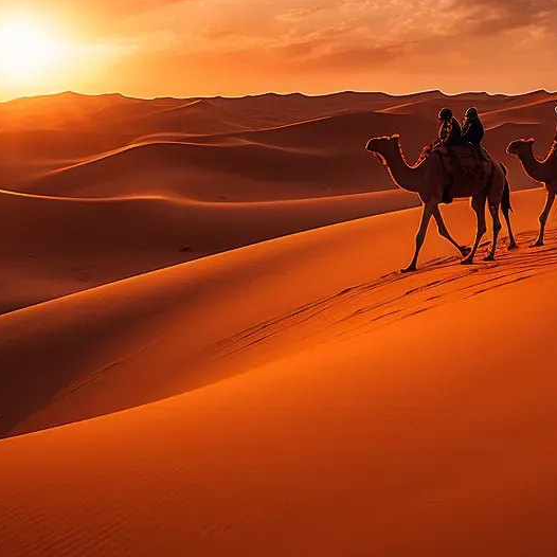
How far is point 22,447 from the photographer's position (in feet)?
16.8

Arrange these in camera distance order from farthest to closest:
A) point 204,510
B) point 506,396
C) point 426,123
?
point 426,123, point 506,396, point 204,510

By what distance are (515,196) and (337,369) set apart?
16894mm

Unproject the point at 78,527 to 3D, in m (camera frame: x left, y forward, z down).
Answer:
(0.89, 3.40, 1.10)

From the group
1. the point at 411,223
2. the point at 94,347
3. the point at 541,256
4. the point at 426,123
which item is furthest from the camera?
the point at 426,123

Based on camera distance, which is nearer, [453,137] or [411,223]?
[453,137]

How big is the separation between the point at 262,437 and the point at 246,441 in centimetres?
10

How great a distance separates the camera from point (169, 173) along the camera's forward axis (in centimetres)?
5033

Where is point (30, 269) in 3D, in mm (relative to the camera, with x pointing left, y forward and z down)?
(8715, 25537, -419)

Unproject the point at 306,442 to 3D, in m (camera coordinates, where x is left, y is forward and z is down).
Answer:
(-0.17, 4.12, 0.91)

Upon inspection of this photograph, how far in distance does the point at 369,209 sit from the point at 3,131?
187 ft

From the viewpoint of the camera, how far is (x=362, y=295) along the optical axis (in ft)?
34.8

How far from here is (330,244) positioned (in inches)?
655

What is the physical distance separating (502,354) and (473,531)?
279 centimetres

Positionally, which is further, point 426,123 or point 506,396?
point 426,123

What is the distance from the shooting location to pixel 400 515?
3056 millimetres

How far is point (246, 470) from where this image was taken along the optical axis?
384 centimetres

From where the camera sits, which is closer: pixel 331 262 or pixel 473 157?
pixel 473 157

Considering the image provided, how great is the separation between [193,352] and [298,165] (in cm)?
4378

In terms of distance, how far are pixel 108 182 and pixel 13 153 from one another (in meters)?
24.6

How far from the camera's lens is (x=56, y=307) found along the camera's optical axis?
14.8 metres

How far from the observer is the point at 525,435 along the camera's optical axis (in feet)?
12.3

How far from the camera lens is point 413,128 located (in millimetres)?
66932
